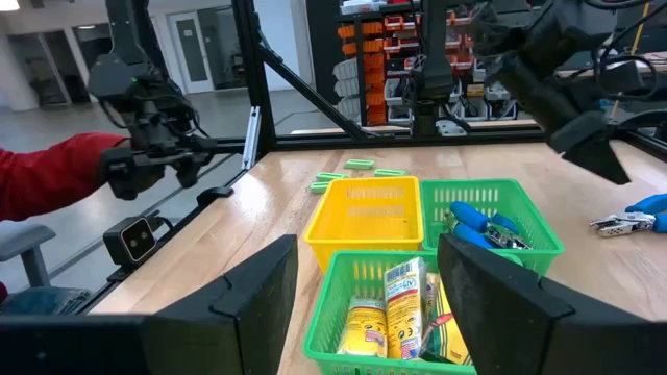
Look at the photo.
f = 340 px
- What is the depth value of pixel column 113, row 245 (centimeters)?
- About 39.9 cm.
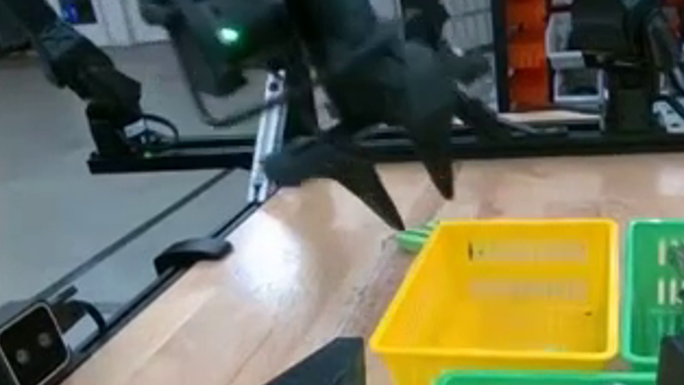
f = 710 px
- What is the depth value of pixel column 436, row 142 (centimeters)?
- About 52.5 cm.
